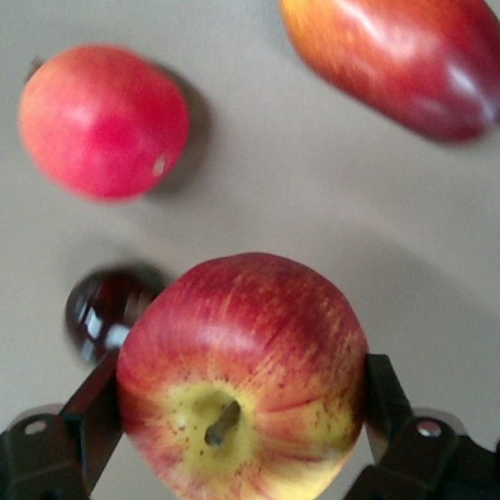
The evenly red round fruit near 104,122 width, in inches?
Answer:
3.0
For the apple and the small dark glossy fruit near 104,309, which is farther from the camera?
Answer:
small dark glossy fruit
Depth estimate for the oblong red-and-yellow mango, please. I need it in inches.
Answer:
7.8
